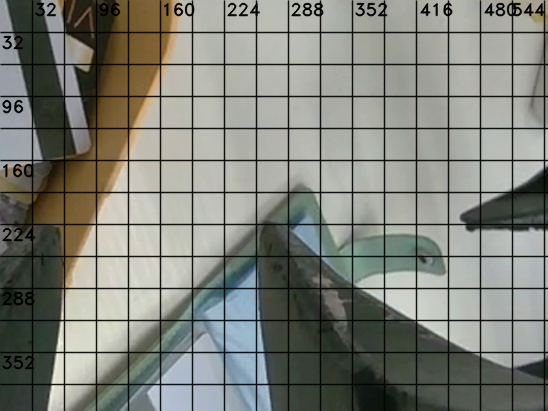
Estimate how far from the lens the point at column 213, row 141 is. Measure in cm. about 28.8cm
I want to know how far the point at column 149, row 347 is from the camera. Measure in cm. about 26.9cm
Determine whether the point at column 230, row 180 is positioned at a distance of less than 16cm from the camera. no
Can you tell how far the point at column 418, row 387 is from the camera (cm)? about 7.1cm
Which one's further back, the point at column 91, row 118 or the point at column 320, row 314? the point at column 91, row 118
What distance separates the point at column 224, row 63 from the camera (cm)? about 29.0cm
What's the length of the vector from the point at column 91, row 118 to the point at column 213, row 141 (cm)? about 7.5cm
